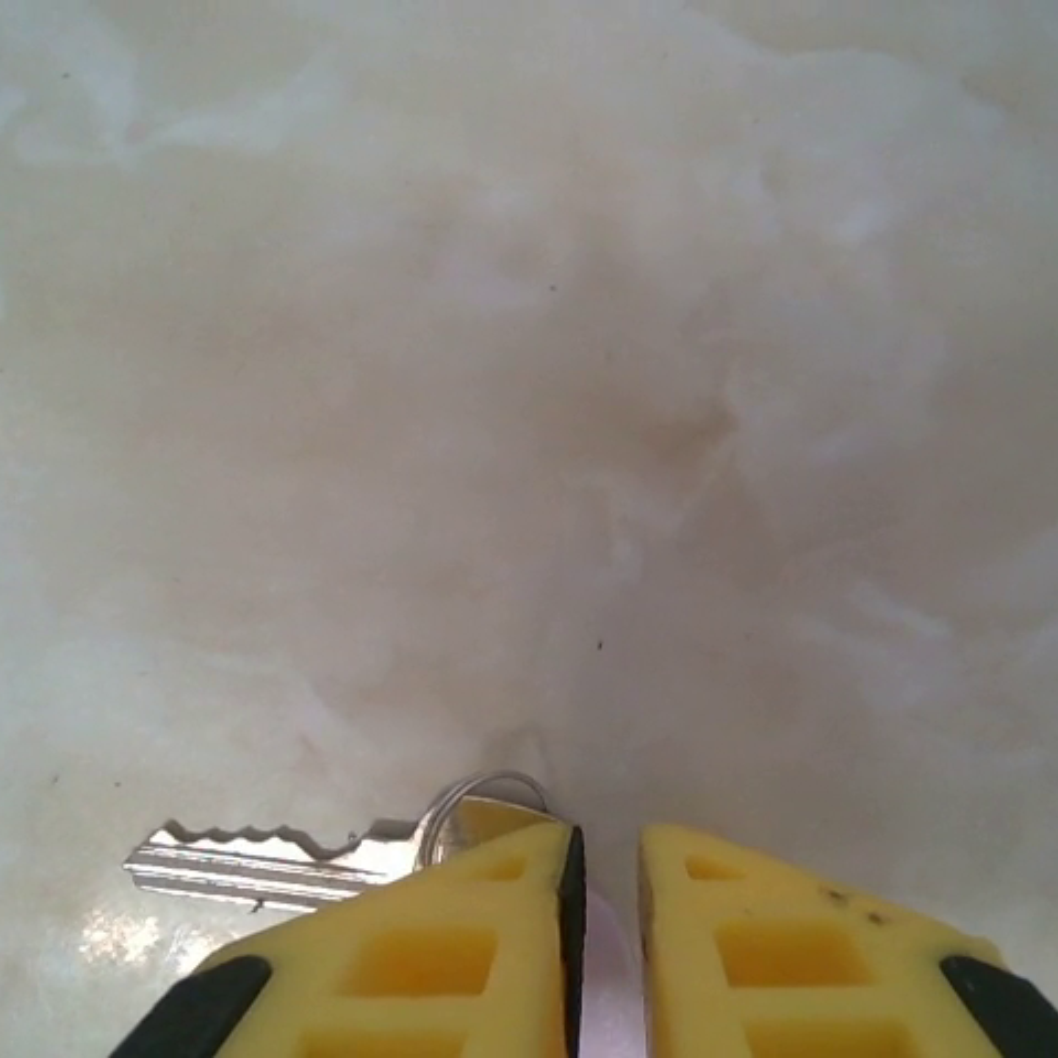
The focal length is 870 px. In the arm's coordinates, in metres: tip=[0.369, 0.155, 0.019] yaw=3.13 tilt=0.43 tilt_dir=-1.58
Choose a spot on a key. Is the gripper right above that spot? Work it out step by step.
Key: pixel (261, 865)
Going straight down, the gripper lands at: (609, 830)
Error right in the image ≈ -0.042 m
Error up in the image ≈ -0.004 m
Image right, in the arm's axes = (cos(yaw), sin(yaw)) = (cos(3.13), sin(3.13)) = (-1.000, 0.012)
Image up, in the arm's axes = (-sin(yaw), cos(yaw)) = (-0.012, -1.000)
Move = error right · image right + error up · image up = -0.042 · (-1.000, 0.012) + (-0.004) · (-0.012, -1.000) = (0.042, 0.003) m
Goal = tip + move = (0.369, 0.155) + (0.042, 0.003) = (0.411, 0.158) m
Length of the move = √(0.042² + 0.003²) = 0.042 m
Lined up (within 0.02 m)? 0.042 ≥ 0.02, so no
